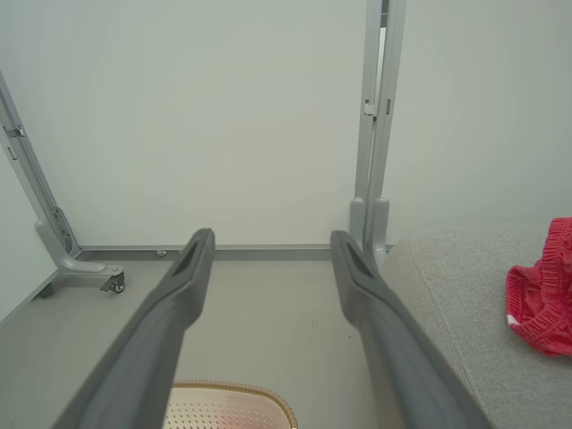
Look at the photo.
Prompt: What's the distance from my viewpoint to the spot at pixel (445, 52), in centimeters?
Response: 67.7 cm

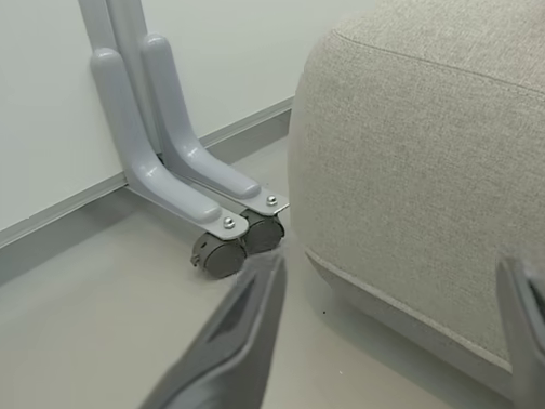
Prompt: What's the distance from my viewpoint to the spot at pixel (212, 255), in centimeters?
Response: 66.6 cm

